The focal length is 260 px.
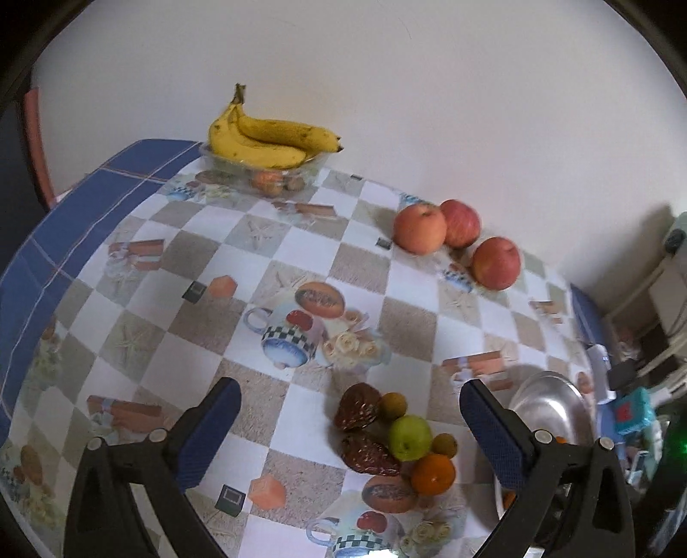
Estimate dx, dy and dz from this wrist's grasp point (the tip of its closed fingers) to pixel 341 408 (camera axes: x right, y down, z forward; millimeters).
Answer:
(-5, 51, 70)

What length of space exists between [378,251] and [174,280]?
0.249m

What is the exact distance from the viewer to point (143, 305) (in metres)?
0.217

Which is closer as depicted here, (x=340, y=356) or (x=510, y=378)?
(x=340, y=356)

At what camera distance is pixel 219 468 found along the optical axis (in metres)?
0.162

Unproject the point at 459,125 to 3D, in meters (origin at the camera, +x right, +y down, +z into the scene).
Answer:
(0.179, -0.283, 0.325)

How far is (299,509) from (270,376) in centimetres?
11.9

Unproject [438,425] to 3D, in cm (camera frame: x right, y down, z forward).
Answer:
(8.8, 12.1, 22.8)

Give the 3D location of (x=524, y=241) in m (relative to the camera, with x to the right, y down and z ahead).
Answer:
(0.365, -0.124, 0.446)

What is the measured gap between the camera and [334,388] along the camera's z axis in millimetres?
228

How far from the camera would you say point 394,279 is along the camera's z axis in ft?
1.019

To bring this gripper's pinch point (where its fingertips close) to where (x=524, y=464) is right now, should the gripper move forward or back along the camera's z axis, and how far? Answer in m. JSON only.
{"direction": "back", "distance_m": 0.075}

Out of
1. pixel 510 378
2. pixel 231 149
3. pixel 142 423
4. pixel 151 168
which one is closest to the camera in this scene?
pixel 142 423

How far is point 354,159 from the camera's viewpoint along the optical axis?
41.6cm

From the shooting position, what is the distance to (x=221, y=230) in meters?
0.293

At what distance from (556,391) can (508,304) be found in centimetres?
15.3

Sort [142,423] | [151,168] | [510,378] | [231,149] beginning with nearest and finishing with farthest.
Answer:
[142,423] < [510,378] < [231,149] < [151,168]

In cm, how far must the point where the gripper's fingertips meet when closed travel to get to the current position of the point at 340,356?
11.8

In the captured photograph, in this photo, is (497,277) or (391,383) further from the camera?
(497,277)

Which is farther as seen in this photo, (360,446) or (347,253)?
(347,253)

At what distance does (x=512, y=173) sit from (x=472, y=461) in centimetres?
44.3

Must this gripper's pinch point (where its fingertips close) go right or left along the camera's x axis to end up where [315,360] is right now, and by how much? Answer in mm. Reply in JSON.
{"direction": "left", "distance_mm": 30}

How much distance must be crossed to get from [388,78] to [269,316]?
0.386m

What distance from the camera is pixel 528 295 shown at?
384mm

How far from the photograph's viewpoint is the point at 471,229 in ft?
1.169

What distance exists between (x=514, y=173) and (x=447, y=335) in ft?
1.070

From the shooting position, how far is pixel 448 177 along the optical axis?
40.2 centimetres
